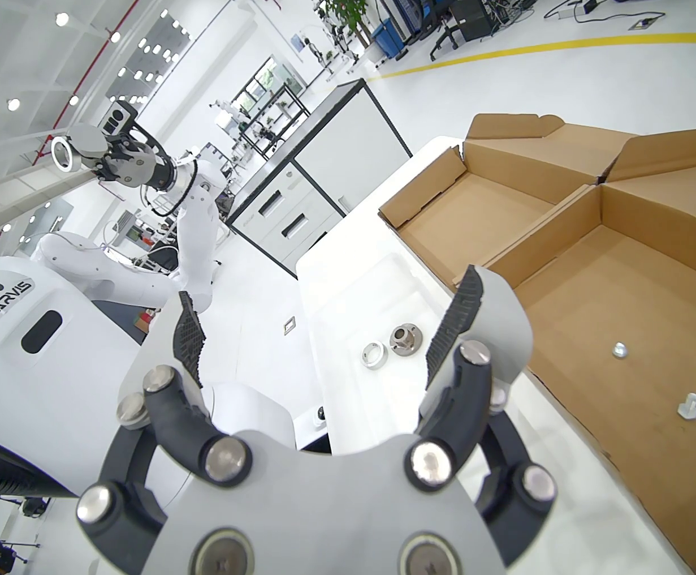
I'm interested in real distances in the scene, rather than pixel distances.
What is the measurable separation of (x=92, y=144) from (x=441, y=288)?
578 millimetres

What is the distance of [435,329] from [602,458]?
9.34 inches

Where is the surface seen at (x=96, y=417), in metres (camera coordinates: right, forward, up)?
(-0.320, 0.317, -0.166)

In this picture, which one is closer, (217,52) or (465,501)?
(465,501)

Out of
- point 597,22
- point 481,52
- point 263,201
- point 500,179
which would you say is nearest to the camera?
point 500,179

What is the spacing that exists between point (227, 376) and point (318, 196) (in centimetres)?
191.0

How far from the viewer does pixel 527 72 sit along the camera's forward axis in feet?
6.094

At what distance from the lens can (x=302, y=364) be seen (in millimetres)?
1690

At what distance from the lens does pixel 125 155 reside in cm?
39.7

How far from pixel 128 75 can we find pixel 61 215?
9.436 ft

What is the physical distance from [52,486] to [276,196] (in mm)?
950

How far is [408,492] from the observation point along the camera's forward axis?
5.5 cm

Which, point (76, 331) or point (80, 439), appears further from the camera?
point (76, 331)

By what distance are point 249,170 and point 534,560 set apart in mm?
5777

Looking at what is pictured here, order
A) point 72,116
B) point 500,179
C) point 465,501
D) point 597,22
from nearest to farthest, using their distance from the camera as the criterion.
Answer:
point 465,501 → point 500,179 → point 597,22 → point 72,116

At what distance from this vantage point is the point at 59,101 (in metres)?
4.020

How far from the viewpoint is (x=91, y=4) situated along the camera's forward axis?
3.098 metres

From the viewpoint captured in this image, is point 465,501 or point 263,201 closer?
point 465,501

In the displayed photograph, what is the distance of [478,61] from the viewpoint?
2466mm

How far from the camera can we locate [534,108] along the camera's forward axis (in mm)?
1626

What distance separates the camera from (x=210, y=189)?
545mm

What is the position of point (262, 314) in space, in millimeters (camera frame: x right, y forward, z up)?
(-826, 2486, -258)

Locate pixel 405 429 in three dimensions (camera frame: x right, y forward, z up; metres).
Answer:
(0.073, 0.379, -0.193)
